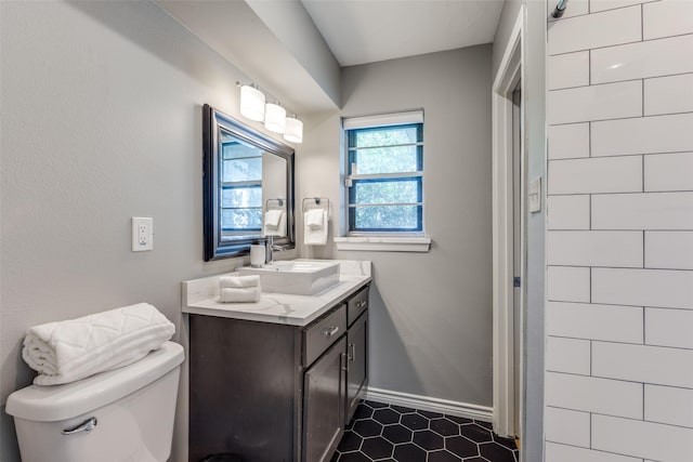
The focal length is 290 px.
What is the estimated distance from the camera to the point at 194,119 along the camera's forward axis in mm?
1279

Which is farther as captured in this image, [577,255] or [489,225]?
[489,225]

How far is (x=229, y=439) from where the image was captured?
1.18 meters

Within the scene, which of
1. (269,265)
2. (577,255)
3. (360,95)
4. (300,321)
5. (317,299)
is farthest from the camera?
(360,95)

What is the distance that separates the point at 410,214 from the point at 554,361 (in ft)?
4.37

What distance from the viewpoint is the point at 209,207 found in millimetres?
1335

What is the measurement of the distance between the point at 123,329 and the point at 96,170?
1.65ft

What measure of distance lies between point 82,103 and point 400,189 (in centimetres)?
170

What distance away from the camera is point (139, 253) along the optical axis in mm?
1054

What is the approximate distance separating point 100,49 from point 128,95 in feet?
0.46

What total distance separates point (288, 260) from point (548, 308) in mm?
1539

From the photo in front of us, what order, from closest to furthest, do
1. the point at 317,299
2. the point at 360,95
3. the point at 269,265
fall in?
the point at 317,299
the point at 269,265
the point at 360,95

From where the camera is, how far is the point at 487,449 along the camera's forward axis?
5.10ft

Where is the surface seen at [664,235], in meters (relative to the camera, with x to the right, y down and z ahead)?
(0.83, 0.01, 0.77)

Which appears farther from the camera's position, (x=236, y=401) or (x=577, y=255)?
(x=236, y=401)

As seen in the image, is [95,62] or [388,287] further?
[388,287]

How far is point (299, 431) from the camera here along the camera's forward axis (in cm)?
110

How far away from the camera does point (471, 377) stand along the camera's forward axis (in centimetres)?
183

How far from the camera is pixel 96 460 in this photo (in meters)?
0.75

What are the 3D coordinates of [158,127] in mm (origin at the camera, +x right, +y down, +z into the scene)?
(-720, -399, 1125)

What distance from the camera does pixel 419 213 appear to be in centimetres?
206

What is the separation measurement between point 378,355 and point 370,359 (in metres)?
0.07

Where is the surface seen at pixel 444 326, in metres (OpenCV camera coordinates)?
(0.63, 0.61, 1.88)
